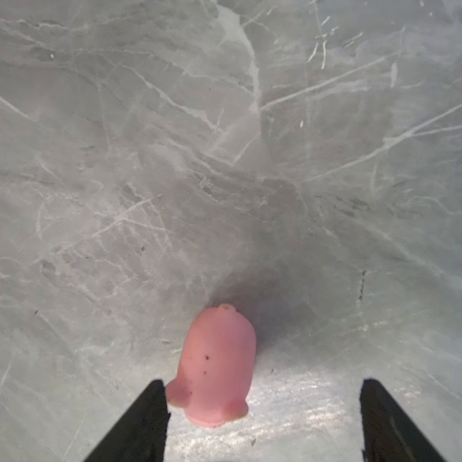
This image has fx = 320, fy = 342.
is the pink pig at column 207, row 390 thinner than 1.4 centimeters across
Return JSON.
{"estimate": false}
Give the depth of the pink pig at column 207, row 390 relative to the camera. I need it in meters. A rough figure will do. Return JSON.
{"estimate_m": 0.12}
